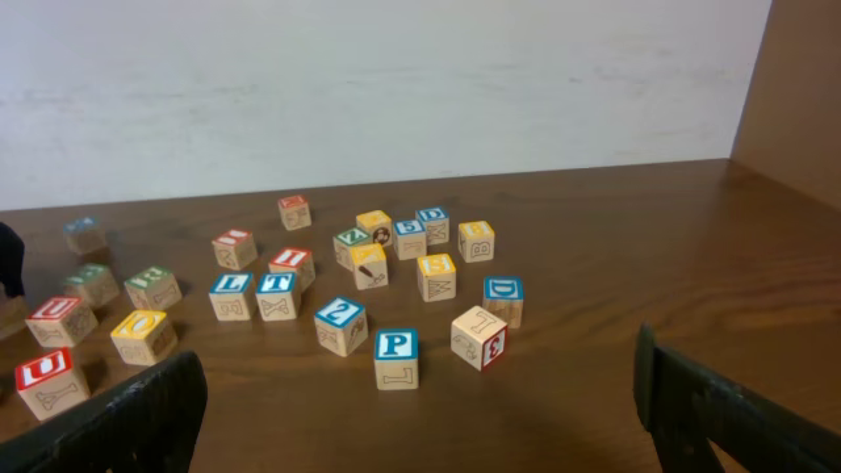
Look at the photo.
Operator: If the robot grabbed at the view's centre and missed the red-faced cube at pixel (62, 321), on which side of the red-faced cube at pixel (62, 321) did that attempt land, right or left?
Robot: right
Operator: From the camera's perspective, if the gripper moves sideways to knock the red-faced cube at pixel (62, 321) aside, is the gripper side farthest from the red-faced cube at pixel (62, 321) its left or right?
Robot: right
